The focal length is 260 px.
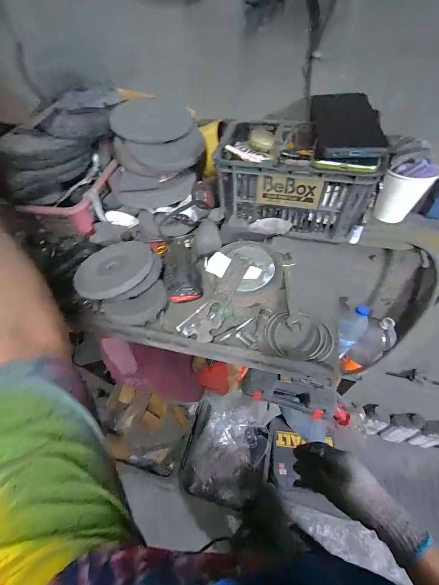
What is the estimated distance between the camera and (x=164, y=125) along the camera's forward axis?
0.49 meters

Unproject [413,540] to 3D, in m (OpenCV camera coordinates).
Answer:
(0.253, 0.324, 0.332)

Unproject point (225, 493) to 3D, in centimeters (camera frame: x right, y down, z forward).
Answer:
(2.3, 78.5, 97.9)

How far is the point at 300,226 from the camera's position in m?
0.43

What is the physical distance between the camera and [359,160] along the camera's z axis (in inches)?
13.05

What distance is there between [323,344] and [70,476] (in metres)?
0.29

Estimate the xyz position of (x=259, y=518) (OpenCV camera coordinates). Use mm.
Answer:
(152, 874, 971)

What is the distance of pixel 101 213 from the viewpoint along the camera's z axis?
434 millimetres

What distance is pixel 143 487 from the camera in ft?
3.48

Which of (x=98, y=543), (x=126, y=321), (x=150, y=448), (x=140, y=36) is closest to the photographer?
(x=98, y=543)

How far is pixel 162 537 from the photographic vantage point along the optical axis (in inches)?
38.76

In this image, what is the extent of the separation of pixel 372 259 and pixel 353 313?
155 mm

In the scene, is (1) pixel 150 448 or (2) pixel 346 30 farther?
(1) pixel 150 448

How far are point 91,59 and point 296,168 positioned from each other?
0.40m

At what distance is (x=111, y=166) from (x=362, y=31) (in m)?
0.41

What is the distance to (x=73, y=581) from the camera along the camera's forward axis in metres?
0.13

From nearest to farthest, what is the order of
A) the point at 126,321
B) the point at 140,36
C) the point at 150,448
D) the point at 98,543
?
the point at 98,543, the point at 126,321, the point at 140,36, the point at 150,448

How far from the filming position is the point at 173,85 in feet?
1.49

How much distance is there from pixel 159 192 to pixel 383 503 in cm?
57.5

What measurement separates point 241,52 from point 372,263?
1.606ft

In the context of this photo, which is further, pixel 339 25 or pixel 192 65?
pixel 192 65

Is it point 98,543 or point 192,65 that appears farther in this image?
point 192,65

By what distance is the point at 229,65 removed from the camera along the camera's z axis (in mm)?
433
